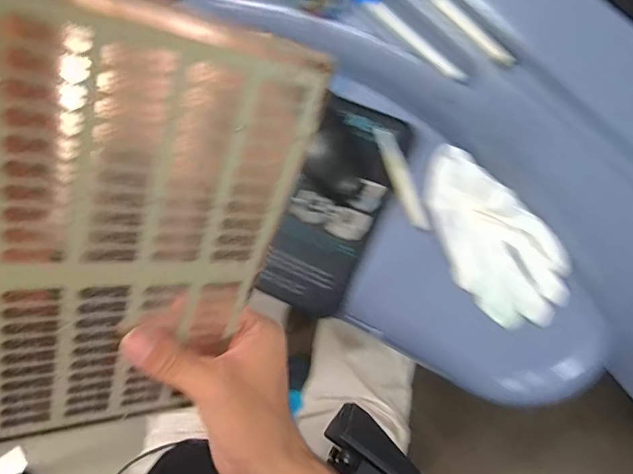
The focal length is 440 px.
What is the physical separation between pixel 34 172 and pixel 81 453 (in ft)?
3.65

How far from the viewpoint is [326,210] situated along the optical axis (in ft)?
1.29

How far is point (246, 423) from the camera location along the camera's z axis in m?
0.25

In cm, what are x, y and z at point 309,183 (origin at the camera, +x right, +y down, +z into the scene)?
(-0.6, -5.0, 40.6)

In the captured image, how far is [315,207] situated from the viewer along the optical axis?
0.39 metres

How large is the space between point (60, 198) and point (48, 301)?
6.0 cm

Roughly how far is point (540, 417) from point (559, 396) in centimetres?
71.6

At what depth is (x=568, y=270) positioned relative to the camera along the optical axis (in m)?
0.36

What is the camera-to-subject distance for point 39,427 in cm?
26.0

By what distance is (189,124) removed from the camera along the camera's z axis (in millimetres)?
190

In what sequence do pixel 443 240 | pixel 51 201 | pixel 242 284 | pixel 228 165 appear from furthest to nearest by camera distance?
1. pixel 443 240
2. pixel 242 284
3. pixel 228 165
4. pixel 51 201

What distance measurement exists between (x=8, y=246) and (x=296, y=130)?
0.451 feet

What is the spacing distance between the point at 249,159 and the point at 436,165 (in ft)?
0.76

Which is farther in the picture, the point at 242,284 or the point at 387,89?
the point at 387,89

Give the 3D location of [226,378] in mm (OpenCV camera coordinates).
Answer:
(-52, 83, 256)

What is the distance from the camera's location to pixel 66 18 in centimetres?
14.9

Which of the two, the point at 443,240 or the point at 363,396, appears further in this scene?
the point at 363,396

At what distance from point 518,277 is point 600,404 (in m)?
1.13

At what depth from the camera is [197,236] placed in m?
0.23

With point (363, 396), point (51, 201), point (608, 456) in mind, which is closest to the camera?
point (51, 201)

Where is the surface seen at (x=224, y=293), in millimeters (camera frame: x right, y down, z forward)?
(-54, 34, 259)

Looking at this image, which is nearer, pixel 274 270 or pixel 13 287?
pixel 13 287

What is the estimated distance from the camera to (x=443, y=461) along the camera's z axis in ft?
3.31
